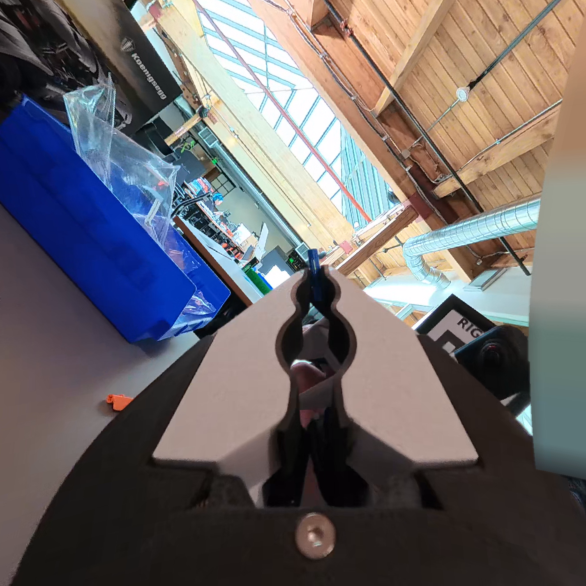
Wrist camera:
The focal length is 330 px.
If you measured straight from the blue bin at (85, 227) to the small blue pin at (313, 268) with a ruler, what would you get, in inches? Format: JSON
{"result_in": 14.1}
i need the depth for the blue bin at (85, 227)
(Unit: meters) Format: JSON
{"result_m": 0.394}
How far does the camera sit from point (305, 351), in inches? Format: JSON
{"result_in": 8.5}
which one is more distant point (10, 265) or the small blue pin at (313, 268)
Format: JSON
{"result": "point (10, 265)"}
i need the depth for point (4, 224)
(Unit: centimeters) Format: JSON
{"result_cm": 37.6}
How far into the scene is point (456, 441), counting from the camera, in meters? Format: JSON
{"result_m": 0.063}
